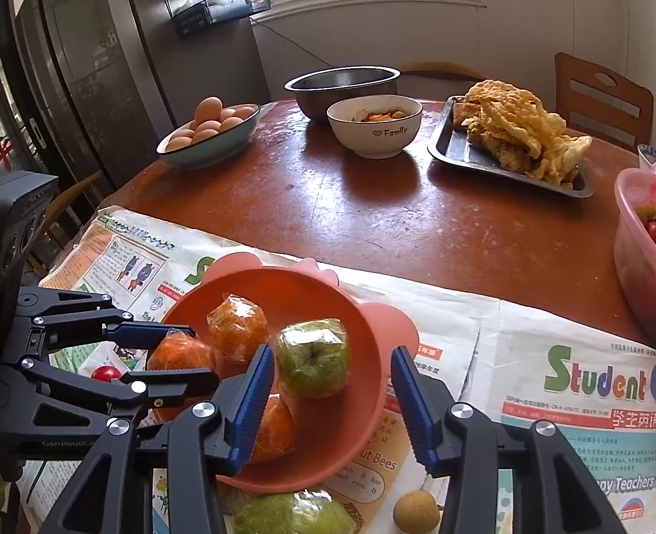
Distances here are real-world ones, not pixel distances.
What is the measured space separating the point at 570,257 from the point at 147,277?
0.40 m

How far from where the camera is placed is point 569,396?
12.2 centimetres

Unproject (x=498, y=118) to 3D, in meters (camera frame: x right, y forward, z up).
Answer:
(0.193, 0.267, 0.172)

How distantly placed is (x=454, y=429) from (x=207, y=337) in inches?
6.92

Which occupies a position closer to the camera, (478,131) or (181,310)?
(181,310)

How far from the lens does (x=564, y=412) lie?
0.385 ft

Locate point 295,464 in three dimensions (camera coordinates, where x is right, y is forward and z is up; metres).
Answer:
(-0.017, 0.123, -0.098)

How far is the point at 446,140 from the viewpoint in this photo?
0.34m

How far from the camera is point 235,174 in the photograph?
373 millimetres

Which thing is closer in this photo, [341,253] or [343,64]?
[341,253]

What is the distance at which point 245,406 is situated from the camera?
0.268 ft

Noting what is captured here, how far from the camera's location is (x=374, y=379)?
0.14 m

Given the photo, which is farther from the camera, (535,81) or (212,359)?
(535,81)

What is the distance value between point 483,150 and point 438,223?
0.552 ft

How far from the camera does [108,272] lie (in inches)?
11.19

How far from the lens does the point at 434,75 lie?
0.89 meters

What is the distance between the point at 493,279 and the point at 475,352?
0.214ft

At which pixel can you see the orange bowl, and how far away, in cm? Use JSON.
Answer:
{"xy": [374, 362], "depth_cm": 14.7}

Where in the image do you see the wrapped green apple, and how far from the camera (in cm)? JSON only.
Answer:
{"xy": [311, 364], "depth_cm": 12.8}
